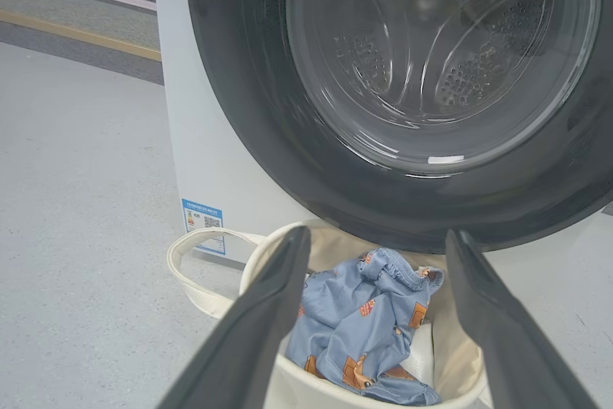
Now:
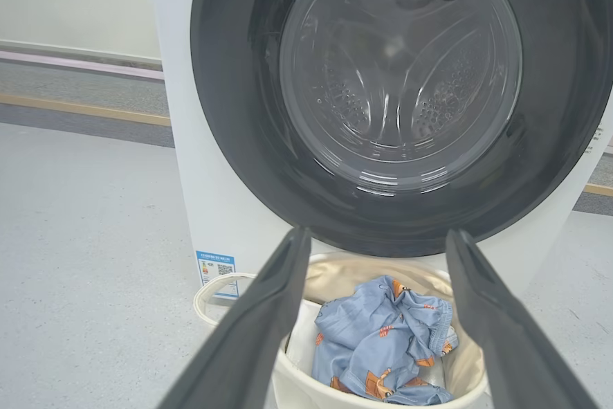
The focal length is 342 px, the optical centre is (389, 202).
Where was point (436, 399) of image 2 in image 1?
[422, 399]
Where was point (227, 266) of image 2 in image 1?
[215, 220]
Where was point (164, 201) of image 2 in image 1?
[163, 144]
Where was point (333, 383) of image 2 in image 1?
[309, 363]
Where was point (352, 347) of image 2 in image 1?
[333, 325]
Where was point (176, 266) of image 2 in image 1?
[165, 212]
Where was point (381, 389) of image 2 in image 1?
[360, 378]
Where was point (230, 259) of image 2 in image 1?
[218, 213]
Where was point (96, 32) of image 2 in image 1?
out of view
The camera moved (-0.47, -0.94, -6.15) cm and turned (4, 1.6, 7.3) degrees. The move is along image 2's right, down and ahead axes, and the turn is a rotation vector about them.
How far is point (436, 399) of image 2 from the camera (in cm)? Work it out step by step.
In image 1: (422, 399)
Lens distortion: small
With the camera's turn undone = (422, 399) rotated by (-4, -1.6, -7.3) degrees = (441, 426)
Shift in y = 426 - 399 = 27 px
Pixels from centre = 426 - 202 = 224 px
Depth = (focal length * move down - pixels from centre * move ahead) / shift = (342 * (-0.94) - 224 * (-6.15)) / 27 = (-321.48 - (-1377.6)) / 27 = 1056.12 / 27 = 39.1 cm
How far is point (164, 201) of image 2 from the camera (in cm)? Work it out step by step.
In image 1: (163, 144)
Lens distortion: small
With the camera's turn undone = (163, 144) rotated by (-4, -1.6, -7.3) degrees = (146, 197)
Shift in x = 146 - 164 = -18 px
Pixels from centre = 146 - 389 = -243 px
Depth = (focal length * move right - pixels from centre * move ahead) / shift = (342 * (-0.47) - (-243) * (-6.15)) / (-18) = (-160.74 - 1494.45) / (-18) = -1655.19 / (-18) = 92.0 cm
